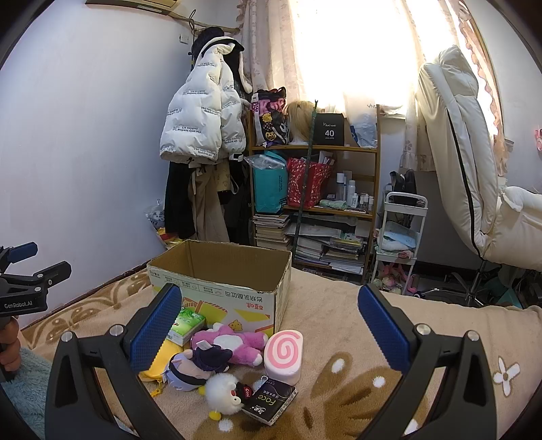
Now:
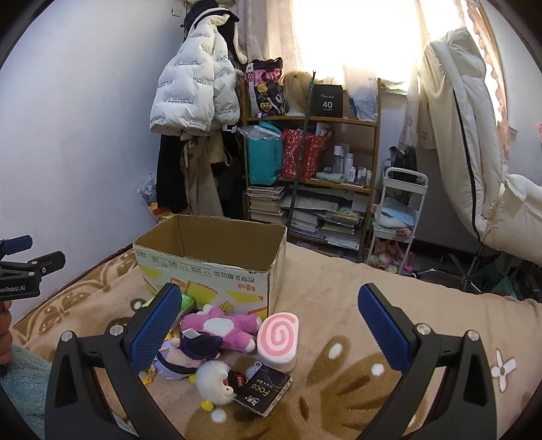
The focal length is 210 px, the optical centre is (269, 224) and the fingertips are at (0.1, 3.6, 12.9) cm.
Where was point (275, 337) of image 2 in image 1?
[281, 352]
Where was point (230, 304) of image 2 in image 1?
[238, 322]
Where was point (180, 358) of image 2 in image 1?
[191, 369]
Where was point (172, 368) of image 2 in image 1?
[183, 378]
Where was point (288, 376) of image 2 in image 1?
[293, 387]
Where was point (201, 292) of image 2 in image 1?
[212, 311]
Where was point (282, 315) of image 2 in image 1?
[287, 332]
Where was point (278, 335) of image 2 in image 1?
[284, 350]
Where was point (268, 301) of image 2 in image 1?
[275, 319]
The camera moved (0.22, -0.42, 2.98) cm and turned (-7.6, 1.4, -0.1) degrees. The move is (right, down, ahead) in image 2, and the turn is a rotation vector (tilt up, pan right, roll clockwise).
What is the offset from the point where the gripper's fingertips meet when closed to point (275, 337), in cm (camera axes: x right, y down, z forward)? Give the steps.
Match in image 1: (281, 352)
Lens distortion: too large to triangulate
Depth ≈ 24.2 cm
Right of the camera ≈ 0.7 cm
Down from the camera ≈ 14.5 cm
From the fingertips = (right, down, depth) - fingertips = (0.7, 14.5, 24.2) - (0.1, 3.6, 12.9) = (0.6, 10.9, 11.3) cm
Between the fingers? no
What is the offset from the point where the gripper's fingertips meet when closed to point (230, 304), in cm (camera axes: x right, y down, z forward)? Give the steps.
Match in image 1: (238, 322)
Lens distortion: too large to triangulate
Depth ≈ 29.6 cm
Right of the camera ≈ -6.0 cm
Down from the camera ≈ 12.0 cm
From the fingertips = (right, down, depth) - fingertips = (-6.0, 12.0, 29.6) - (0.1, 3.6, 12.9) = (-6.1, 8.4, 16.7) cm
Between the fingers? no
